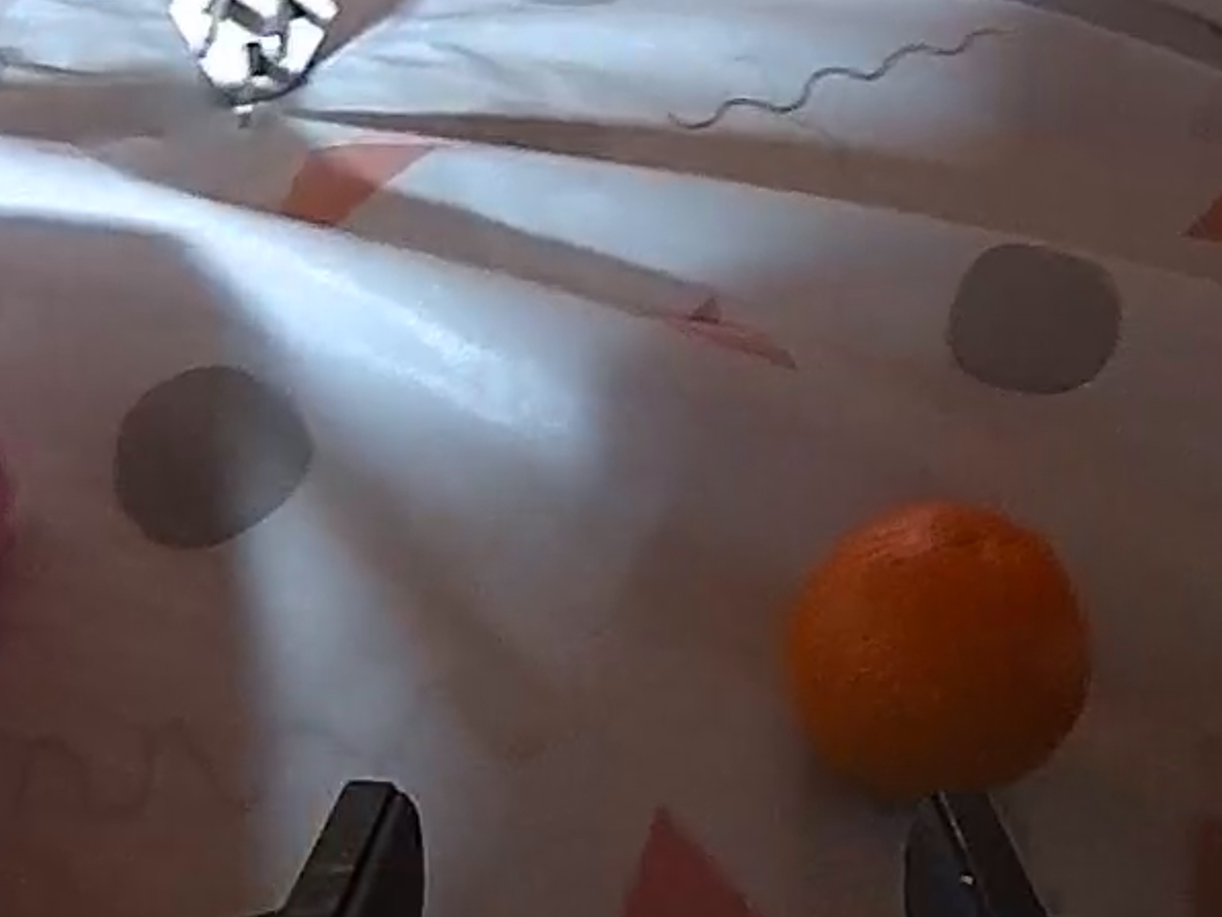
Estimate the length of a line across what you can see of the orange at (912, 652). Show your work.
True span ≈ 3.9 cm
Edges: (783, 667), (1091, 632)
Apparent span = √((1091 - 783)² + (667 - 632)²) = 310 px
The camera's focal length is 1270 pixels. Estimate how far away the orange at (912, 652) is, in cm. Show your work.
Depth = focal length · true span / apparent span = 1270 · 3.9 / 310 = 16.0 cm
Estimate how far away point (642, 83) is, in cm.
24.9
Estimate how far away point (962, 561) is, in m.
0.151
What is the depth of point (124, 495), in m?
0.169
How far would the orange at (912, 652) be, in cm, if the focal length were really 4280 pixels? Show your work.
Depth = focal length · true span / apparent span = 4280 · 3.9 / 310 = 53.8 cm
